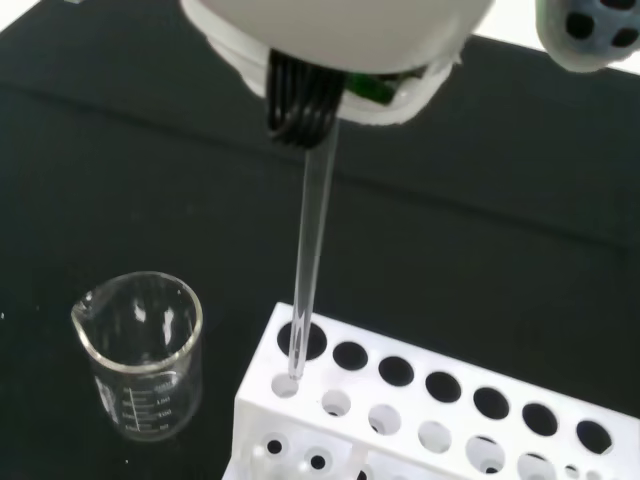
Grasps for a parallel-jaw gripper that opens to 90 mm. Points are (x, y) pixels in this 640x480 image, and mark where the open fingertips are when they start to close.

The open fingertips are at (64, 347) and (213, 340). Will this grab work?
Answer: Yes

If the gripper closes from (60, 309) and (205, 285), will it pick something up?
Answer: No

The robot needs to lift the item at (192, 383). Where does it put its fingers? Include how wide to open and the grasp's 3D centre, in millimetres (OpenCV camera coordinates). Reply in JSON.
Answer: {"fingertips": [[64, 361], [217, 329]], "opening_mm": 90, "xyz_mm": [-109, 64, 375]}

